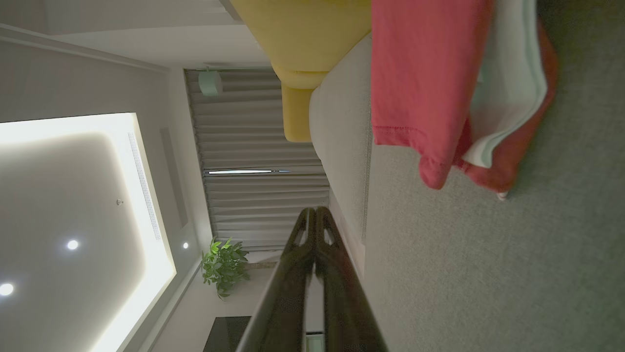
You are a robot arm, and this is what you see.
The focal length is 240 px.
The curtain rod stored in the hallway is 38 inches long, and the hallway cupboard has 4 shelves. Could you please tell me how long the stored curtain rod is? 38 inches
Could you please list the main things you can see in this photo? Red and pale fabric, grey seat, yellow upholstery, curtains, plant, ceiling lights, gripper
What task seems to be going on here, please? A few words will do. Probably handling or folding fabric
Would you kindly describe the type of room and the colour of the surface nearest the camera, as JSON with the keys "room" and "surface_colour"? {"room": "living room", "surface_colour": "grey"}
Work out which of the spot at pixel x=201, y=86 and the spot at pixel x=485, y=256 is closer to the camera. spot at pixel x=485, y=256
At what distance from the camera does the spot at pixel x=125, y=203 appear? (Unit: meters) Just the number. 2.7
